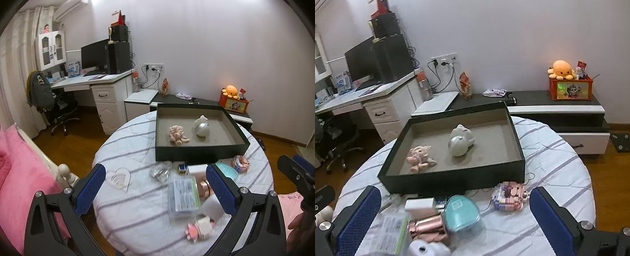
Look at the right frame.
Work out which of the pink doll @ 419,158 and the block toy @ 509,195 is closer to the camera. The block toy
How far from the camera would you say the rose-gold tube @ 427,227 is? 21.8 cm
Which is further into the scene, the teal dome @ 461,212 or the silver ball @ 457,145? The silver ball
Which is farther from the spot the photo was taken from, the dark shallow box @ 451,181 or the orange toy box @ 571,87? The orange toy box
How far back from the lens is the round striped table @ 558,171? 30.3 cm
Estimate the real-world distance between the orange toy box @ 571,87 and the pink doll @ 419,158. 117.5 cm
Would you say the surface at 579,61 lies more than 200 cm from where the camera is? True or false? False
